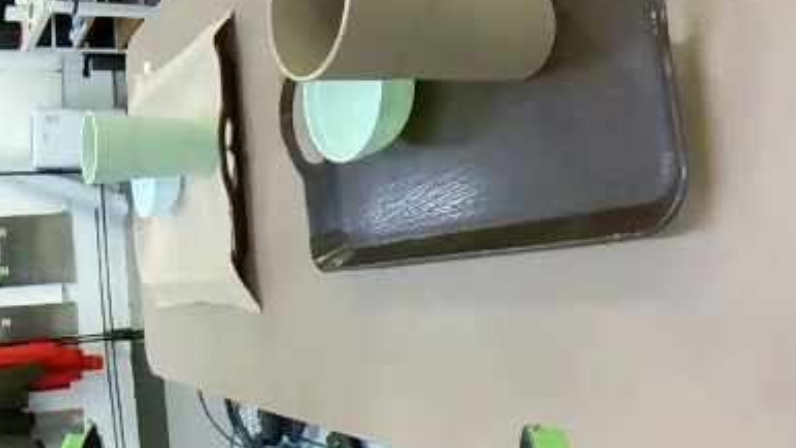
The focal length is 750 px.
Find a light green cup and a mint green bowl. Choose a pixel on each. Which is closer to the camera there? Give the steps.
Light green cup: at (124, 145), depth ≈ 85.2 cm
Mint green bowl: at (355, 114), depth ≈ 54.8 cm
Compare the depths: 54.8 < 85.2
Closer: mint green bowl
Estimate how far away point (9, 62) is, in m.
4.16
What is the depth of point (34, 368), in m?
3.94
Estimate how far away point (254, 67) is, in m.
0.82
